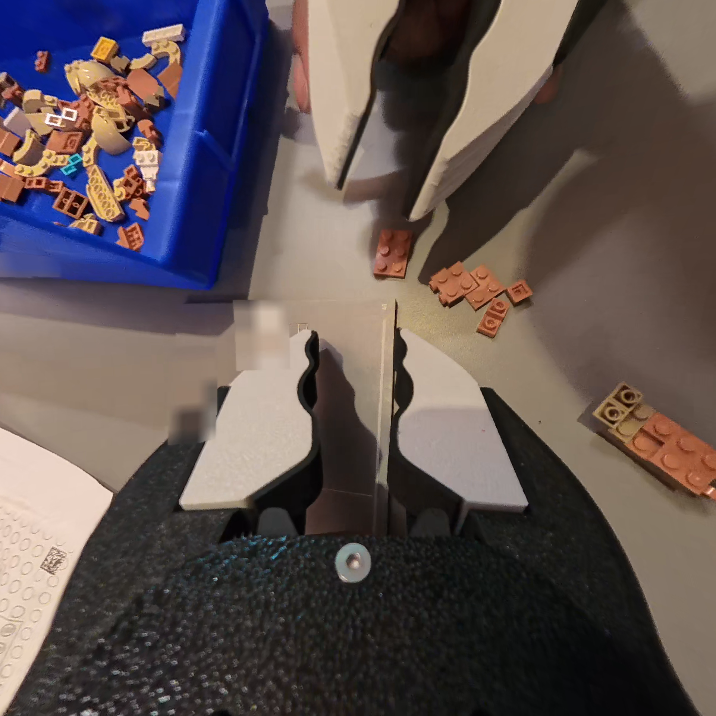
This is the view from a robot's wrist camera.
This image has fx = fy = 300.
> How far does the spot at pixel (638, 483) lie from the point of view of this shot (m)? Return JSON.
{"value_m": 0.117}
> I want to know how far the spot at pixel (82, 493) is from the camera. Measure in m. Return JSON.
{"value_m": 0.173}
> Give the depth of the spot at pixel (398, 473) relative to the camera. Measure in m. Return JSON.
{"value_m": 0.071}
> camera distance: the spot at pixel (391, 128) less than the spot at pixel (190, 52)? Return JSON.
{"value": false}
